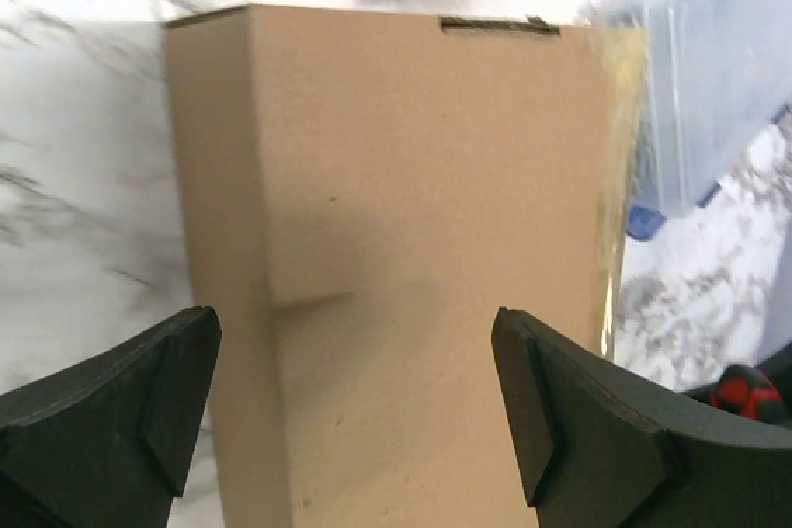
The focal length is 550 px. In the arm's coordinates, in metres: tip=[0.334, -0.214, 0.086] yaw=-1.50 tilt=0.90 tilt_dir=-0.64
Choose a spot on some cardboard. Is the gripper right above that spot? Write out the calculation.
Cardboard: at (398, 176)
Going straight down, the gripper lands at: (331, 311)
Error right in the image ≈ 0.024 m
Error up in the image ≈ 0.037 m
Image right, in the arm's axes = (cos(yaw), sin(yaw)) = (cos(-1.50), sin(-1.50)) = (0.071, -0.997)
Image up, in the arm's axes = (-sin(yaw), cos(yaw)) = (0.997, 0.071)
Move = error right · image right + error up · image up = 0.024 · (0.071, -0.997) + 0.037 · (0.997, 0.071) = (0.039, -0.021) m
Target = tip + move = (0.334, -0.214) + (0.039, -0.021) = (0.373, -0.235) m
Distance to move = √(0.039² + (-0.021)²) = 0.044 m
Lined up (within 0.02 m)? 0.044 ≥ 0.02, so no
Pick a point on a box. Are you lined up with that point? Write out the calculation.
Box: at (722, 13)
Going straight down, the gripper lands at: (331, 311)
Error right in the image ≈ 0.282 m
Error up in the image ≈ 0.114 m
Image right, in the arm's axes = (cos(yaw), sin(yaw)) = (cos(-1.50), sin(-1.50)) = (0.071, -0.997)
Image up, in the arm's axes = (-sin(yaw), cos(yaw)) = (0.997, 0.071)
Move = error right · image right + error up · image up = 0.282 · (0.071, -0.997) + 0.114 · (0.997, 0.071) = (0.134, -0.273) m
Target = tip + move = (0.334, -0.214) + (0.134, -0.273) = (0.468, -0.487) m
Distance to move = √(0.134² + (-0.273)²) = 0.304 m
Lined up (within 0.02 m)? 0.304 ≥ 0.02, so no
